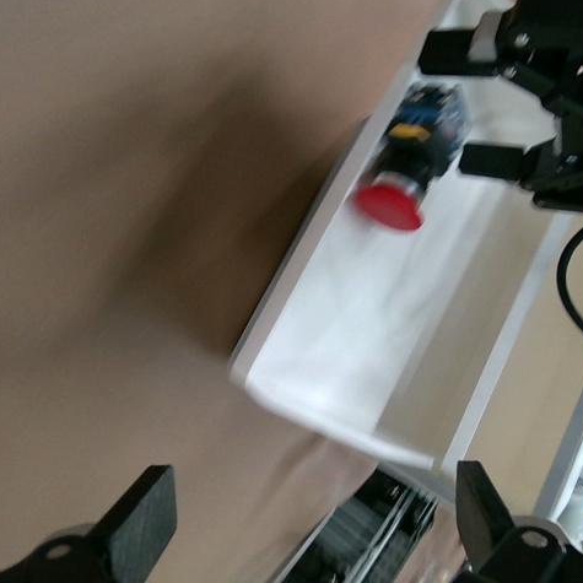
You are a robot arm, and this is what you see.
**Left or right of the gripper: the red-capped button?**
Right, no doubt.

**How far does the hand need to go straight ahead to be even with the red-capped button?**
Around 10.3 centimeters to go.

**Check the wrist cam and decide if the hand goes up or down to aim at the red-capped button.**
It's up.

